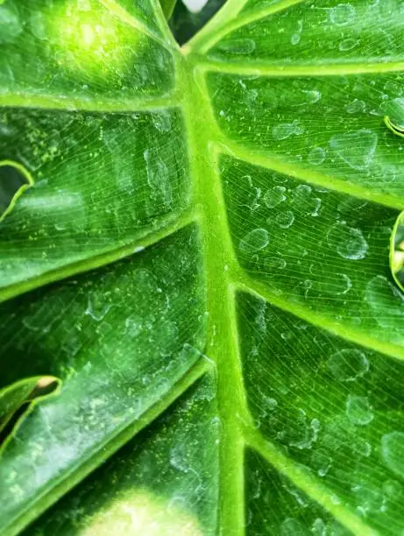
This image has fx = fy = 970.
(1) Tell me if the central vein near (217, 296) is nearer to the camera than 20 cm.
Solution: nope
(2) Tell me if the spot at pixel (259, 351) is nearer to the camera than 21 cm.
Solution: nope
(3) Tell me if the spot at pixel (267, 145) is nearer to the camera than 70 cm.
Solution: yep
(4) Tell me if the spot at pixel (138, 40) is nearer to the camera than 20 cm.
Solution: nope
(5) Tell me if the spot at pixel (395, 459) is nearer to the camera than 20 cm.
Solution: nope
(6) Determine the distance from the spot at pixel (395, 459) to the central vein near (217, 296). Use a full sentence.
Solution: Measured point to point, the spot at pixel (395, 459) and the central vein near (217, 296) are 3.5 in apart.
